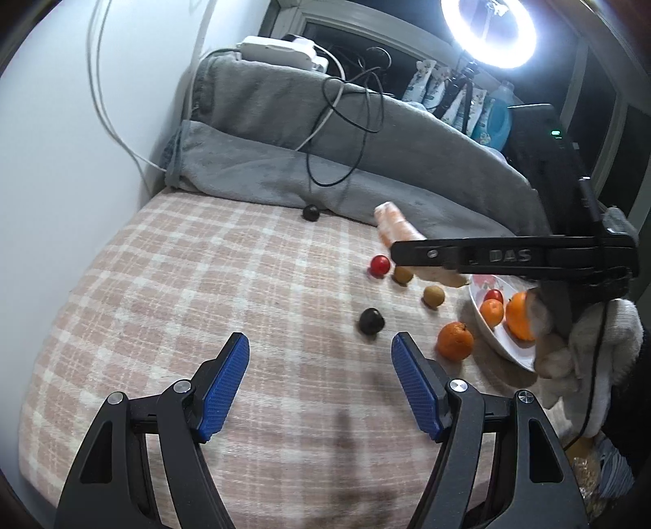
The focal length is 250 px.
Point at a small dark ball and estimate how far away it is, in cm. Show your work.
Location: (371, 322)
Edge pixels: (362, 312), (378, 332)
Apparent span = √((378 − 362)² + (332 − 312)²) = 26 px
Actual span ≈ 2.3 cm
Distance from the camera = focal length × actual span ÷ apparent span = 250 × 2.3 ÷ 26 = 22.1 cm
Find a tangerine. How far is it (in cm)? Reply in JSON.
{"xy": [455, 342], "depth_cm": 20.7}
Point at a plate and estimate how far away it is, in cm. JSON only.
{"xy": [521, 351], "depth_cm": 24.8}
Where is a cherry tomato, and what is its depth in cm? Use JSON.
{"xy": [493, 294], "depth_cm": 29.2}
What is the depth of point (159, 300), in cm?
17.9
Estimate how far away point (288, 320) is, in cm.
20.8
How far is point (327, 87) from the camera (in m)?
0.293
